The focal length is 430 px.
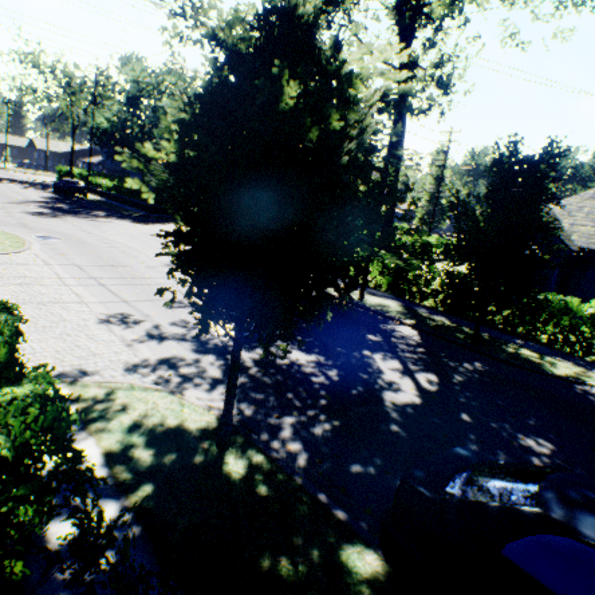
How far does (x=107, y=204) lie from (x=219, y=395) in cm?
3655

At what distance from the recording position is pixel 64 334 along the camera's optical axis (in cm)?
935

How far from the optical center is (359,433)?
296 inches

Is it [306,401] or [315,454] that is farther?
[306,401]

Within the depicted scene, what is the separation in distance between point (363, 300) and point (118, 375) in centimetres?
1086

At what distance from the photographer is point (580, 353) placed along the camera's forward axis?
45.9 feet

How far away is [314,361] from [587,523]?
7.06 m

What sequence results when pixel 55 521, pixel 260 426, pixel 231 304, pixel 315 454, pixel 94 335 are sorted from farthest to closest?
pixel 94 335 > pixel 260 426 > pixel 315 454 > pixel 231 304 > pixel 55 521

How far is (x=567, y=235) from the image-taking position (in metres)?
22.9

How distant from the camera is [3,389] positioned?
3.81 m

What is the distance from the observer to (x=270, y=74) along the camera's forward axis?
4808mm

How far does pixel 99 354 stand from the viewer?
8720 millimetres

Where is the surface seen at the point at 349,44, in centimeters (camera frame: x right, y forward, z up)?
(67, 538, 332)

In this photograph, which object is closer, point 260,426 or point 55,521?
point 55,521

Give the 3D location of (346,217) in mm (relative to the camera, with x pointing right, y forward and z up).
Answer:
(522, 4537, 865)

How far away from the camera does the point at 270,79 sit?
475 centimetres

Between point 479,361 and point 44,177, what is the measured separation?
73.6 metres

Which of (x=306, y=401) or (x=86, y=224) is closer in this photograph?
(x=306, y=401)

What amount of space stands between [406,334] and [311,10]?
1073cm

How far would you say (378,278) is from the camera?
20395 mm

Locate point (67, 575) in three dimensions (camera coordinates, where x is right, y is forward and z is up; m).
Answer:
(-2.09, 4.10, -2.51)

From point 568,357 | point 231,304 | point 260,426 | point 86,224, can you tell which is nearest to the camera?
point 231,304

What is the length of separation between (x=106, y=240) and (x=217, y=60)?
18196 millimetres
